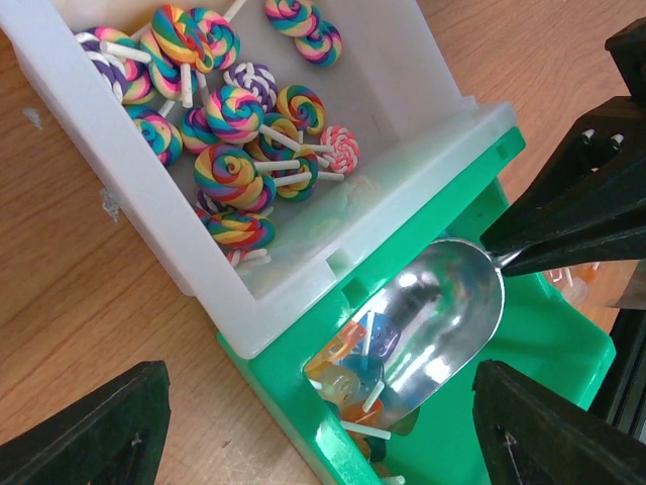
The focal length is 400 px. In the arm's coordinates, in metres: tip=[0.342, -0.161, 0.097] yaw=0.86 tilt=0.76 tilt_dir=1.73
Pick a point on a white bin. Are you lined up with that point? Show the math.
White bin: pixel (391, 90)
Spot straight below the gripper: (304, 380)
Offset right in the image ≈ 0.086 m
Offset up in the image ≈ 0.132 m
Image right, in the arm's axes = (cos(yaw), sin(yaw)) = (cos(0.86), sin(0.86)) = (0.652, 0.758)
Image up, in the arm's axes = (-sin(yaw), cos(yaw)) = (-0.758, 0.652)
Move = offset right × image right + offset up × image up = 0.086 × (0.652, 0.758) + 0.132 × (-0.758, 0.652) = (-0.044, 0.151) m
Goal = tip + move = (0.342, -0.161) + (-0.044, 0.151) = (0.298, -0.010) m
Distance to move = √((-0.044)² + 0.151²) = 0.157 m
Lined up (within 0.02 m)? 0.157 ≥ 0.02, so no
